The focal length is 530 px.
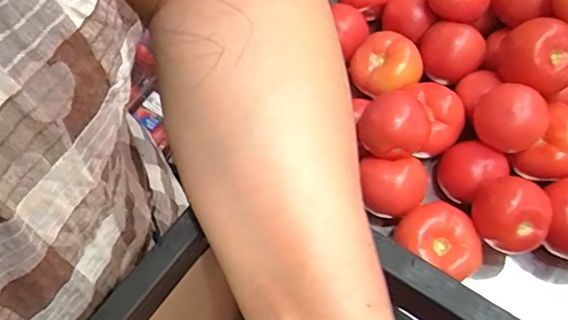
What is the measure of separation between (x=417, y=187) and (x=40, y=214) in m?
0.392

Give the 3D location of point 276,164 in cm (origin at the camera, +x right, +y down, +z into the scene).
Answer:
(-0.3, 0.2, 22.7)

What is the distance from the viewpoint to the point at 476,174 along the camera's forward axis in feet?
1.712

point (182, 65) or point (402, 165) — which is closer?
point (182, 65)

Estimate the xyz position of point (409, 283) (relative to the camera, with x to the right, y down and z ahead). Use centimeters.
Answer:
(6.3, 6.2, 26.7)

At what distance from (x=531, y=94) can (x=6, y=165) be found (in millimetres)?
455

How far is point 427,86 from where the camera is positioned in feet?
1.812

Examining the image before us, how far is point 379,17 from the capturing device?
0.642 m

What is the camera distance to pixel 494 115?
1.692 feet

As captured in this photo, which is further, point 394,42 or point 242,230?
point 394,42

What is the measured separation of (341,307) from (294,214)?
0.139 ft

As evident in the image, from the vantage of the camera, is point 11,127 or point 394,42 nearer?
point 11,127

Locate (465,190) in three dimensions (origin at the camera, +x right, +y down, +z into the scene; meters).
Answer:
(0.181, 0.030, 0.531)

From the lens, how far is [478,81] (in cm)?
56.0

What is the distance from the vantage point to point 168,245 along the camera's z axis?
279mm

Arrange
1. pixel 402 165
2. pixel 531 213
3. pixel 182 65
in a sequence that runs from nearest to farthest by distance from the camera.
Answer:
1. pixel 182 65
2. pixel 531 213
3. pixel 402 165

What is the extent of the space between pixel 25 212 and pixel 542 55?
47.9 cm

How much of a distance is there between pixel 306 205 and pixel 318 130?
0.115 feet

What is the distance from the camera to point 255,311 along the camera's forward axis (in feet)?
0.773

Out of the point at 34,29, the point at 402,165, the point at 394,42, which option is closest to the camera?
the point at 34,29

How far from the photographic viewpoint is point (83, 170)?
0.208 m

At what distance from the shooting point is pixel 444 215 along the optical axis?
49.8 cm
